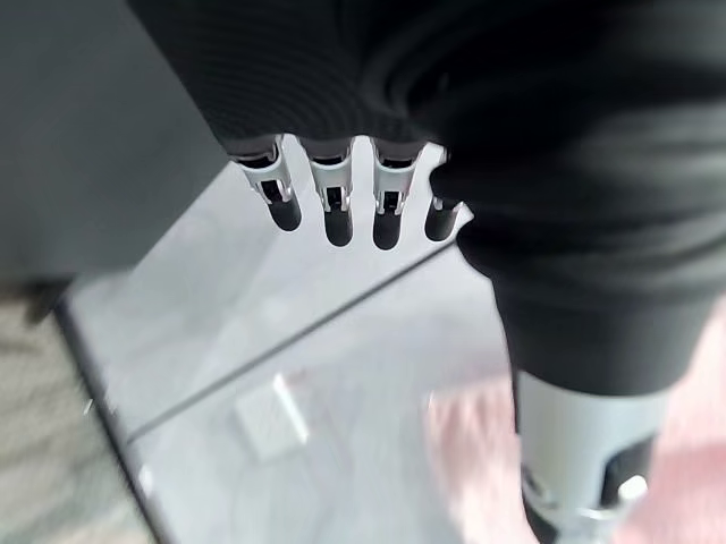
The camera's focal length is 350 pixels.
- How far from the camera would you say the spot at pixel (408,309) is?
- Approx. 370 millimetres
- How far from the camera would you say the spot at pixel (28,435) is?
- Approx. 523 millimetres
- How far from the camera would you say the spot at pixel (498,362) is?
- Approx. 331 millimetres
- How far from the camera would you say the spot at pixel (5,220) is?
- Approx. 338 millimetres
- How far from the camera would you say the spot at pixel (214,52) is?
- Approx. 67 millimetres
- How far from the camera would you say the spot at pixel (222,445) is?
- Approx. 541 millimetres
